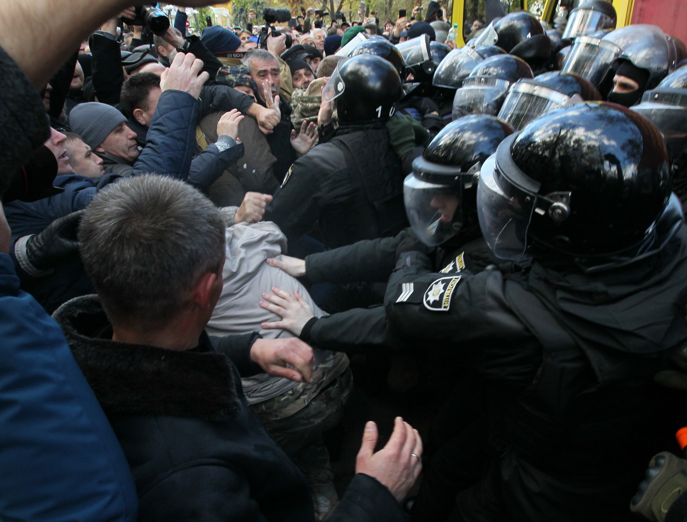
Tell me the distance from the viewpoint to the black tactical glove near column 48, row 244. 127.3 centimetres
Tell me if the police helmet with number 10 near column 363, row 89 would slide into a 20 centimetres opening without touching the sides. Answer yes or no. no
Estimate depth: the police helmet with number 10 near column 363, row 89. 204.8 centimetres
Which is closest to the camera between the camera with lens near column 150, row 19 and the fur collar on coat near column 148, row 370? the fur collar on coat
